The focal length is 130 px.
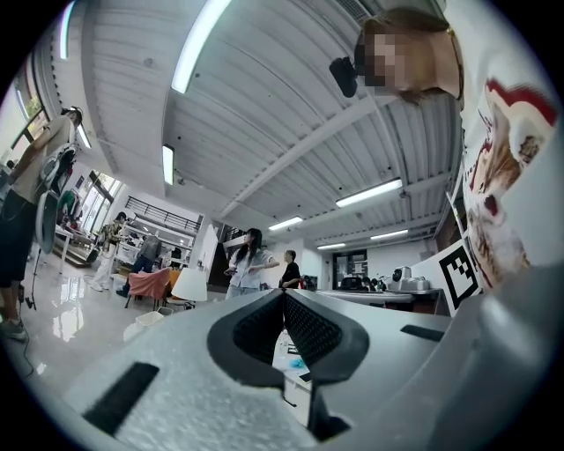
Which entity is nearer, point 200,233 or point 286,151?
point 286,151

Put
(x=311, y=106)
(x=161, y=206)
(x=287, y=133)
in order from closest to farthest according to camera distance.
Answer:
(x=311, y=106)
(x=287, y=133)
(x=161, y=206)

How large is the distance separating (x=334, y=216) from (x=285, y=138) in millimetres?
2477

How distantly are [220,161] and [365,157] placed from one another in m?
2.63

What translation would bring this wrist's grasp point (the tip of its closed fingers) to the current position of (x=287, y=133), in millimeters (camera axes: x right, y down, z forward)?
(70, -1404, 1624)

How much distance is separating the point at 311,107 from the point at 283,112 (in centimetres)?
37.0

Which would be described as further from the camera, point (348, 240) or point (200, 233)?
point (348, 240)

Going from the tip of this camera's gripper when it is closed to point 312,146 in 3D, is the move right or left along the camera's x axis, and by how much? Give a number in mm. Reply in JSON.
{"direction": "right", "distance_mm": 415}

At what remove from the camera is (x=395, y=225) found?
12.351ft

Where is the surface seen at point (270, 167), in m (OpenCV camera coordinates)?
(-0.206, -1.033, 2.284)

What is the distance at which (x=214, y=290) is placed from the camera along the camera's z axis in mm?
5146

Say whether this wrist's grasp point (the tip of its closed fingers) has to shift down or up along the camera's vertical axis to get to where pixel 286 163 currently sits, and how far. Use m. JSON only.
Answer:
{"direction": "up", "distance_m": 1.048}

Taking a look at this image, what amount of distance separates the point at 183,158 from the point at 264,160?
1.74 m

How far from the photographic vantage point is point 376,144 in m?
1.62

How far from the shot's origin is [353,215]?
3.66 m

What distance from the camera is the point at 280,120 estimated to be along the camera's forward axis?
1551 millimetres

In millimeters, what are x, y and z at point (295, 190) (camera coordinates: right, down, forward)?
(303, -787, 2984)

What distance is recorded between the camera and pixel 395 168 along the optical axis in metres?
1.92

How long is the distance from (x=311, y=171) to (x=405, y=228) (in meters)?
3.63

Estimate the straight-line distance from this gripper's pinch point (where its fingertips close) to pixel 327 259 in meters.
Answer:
6.64

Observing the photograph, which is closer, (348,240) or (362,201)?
(362,201)

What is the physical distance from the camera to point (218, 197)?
3557 millimetres

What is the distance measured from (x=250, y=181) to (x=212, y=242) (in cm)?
505.9

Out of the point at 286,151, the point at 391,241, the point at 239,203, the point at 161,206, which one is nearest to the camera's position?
the point at 286,151

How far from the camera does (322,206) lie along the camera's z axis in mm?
3439

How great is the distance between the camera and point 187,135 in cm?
172.6

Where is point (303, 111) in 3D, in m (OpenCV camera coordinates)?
(0.274, -1.475, 1.405)
